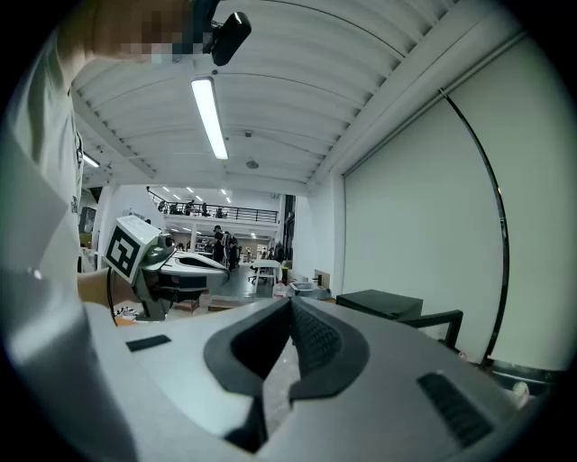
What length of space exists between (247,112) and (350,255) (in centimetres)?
237.6

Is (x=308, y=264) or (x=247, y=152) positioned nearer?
(x=247, y=152)

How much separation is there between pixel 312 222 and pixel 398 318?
2.60 metres

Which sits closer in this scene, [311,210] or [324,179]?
[324,179]

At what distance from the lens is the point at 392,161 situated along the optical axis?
120.4 cm

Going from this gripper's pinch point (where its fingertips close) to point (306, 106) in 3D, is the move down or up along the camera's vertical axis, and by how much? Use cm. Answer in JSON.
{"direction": "up", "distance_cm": 154.0}

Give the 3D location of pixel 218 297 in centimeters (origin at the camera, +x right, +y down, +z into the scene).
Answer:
(-164.9, 149.3, 267.2)

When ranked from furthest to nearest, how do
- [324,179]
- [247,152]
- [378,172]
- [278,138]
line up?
[324,179] → [247,152] → [278,138] → [378,172]

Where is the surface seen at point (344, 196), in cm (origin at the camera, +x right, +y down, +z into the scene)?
(87.3, -57.3, 213.9)

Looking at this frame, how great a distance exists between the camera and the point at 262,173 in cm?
284.9

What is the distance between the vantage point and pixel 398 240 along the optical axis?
1130 mm

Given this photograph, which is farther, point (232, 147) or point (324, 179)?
point (324, 179)

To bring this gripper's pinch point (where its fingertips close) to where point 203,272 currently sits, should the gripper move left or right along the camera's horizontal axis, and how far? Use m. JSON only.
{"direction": "left", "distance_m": 0.126}

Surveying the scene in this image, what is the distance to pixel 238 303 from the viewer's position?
252.3cm

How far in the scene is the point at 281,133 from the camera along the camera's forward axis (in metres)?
1.75

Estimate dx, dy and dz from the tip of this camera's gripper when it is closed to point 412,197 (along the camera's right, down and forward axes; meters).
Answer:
(1.117, -0.364, 0.892)

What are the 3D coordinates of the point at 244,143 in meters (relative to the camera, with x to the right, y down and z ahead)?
(-0.766, -1.423, 1.923)

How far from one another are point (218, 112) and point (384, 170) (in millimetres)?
1904

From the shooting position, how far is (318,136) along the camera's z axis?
1773 mm

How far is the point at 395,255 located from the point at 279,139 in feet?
7.13

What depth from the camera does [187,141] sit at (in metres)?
1.69

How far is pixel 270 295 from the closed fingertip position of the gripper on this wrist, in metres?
3.35

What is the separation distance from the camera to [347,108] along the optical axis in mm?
1252

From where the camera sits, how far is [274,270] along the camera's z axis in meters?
3.25

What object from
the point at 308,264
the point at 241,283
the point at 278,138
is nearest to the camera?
the point at 278,138

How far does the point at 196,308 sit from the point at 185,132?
10.725 feet

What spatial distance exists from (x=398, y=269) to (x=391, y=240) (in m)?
0.30
